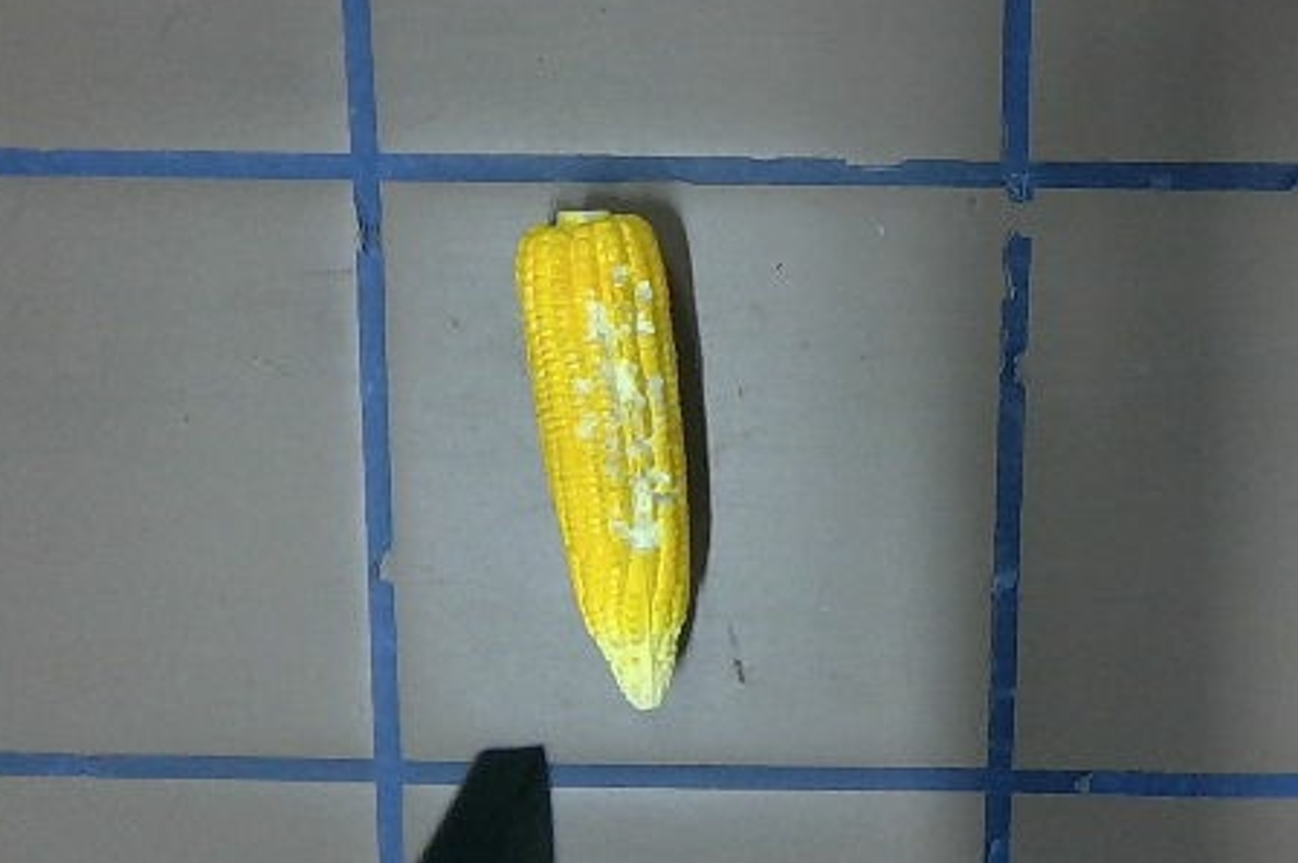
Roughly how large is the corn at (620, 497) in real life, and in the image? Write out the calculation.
Actual size ≈ 19.0 cm
Opposite edges: (583, 212), (649, 709)
Apparent size = sqrt((649 - 583)^2 + (709 - 212)^2) = 501 px
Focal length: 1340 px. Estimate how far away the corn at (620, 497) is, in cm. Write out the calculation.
Depth = focal length * actual size / apparent size = 1340 * 19.0 / 501 = 50.8 cm
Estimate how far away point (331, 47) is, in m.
0.49
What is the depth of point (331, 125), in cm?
49.1
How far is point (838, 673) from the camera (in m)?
0.52
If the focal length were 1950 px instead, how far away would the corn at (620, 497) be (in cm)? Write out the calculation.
Depth = focal length * actual size / apparent size = 1950 * 19.0 / 501 = 74.0 cm
